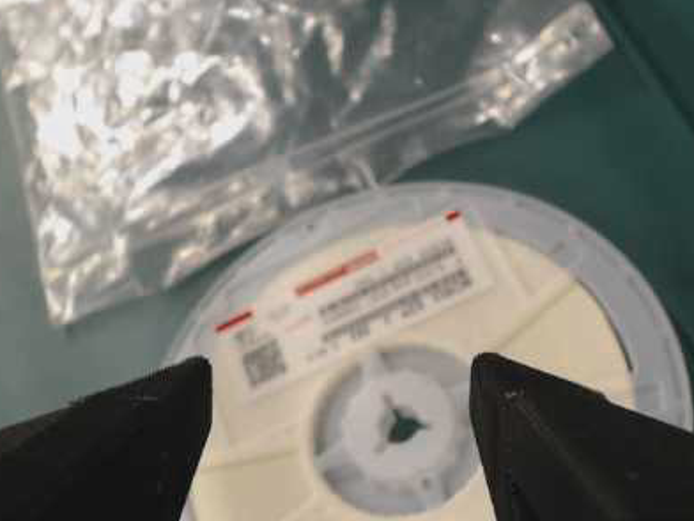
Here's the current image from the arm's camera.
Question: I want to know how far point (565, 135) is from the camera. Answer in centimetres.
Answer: 39.3 centimeters

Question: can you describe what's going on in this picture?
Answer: a round, pale reel with a printed label lies on a dark green surface, with a crinkly clear plastic bag just above it. two black gripper fingers reach in from the bottom corners, and the whole view is a bit blurry.

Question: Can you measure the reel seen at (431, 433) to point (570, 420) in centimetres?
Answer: 24.1 centimeters

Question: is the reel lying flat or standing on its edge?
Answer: lying flat

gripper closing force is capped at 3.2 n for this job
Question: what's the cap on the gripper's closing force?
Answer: 3.2 n

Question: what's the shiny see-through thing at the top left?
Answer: a clear plastic bag

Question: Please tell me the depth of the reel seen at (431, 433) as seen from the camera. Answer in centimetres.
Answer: 35.2 centimeters

